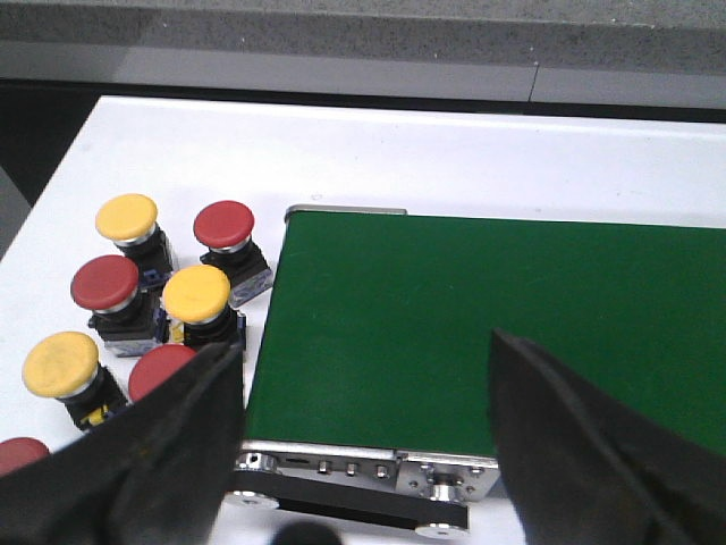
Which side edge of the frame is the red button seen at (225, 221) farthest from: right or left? right
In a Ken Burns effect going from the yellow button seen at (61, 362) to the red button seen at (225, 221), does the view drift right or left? right
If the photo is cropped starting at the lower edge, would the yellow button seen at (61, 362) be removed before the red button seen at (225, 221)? yes
